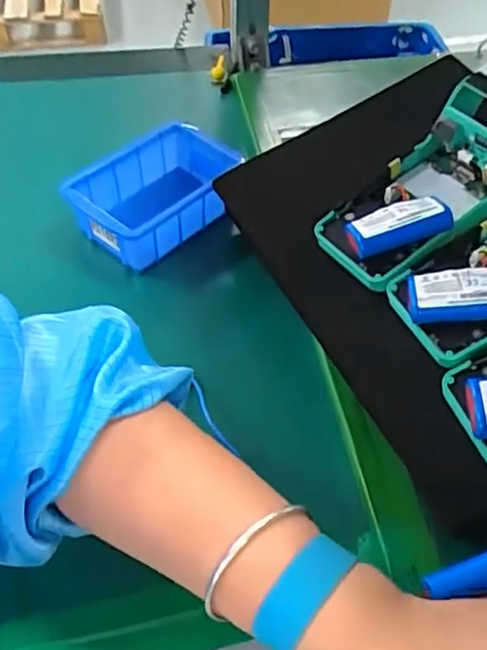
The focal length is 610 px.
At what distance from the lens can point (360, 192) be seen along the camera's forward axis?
465mm

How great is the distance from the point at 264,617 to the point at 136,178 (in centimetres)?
44.9

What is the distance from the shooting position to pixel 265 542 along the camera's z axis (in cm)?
26.8

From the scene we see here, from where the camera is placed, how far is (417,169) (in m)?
0.478

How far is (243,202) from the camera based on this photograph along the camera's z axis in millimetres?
508

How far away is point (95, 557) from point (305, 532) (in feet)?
0.556

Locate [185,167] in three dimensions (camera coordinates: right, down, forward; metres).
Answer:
(-0.058, -0.158, 0.617)

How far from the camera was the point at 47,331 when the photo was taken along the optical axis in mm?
310

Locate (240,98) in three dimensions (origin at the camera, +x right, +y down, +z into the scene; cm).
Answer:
(-0.3, -26.3, 72.0)

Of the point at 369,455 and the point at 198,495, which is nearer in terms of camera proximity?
the point at 198,495

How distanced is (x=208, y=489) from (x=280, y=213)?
0.822 feet

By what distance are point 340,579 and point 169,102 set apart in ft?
2.055

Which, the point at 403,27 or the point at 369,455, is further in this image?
the point at 403,27

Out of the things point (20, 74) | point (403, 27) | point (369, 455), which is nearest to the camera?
point (369, 455)

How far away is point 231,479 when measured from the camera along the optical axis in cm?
29.1

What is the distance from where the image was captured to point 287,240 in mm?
475

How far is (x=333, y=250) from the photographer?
448 millimetres

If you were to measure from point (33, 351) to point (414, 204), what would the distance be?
0.899ft

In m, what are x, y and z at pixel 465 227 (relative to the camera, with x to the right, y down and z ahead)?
(0.157, -0.069, 0.434)

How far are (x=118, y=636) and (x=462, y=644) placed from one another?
211mm

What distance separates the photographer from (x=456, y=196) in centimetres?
47.1

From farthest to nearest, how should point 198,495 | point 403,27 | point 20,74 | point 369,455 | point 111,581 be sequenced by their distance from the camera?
point 403,27, point 20,74, point 369,455, point 111,581, point 198,495
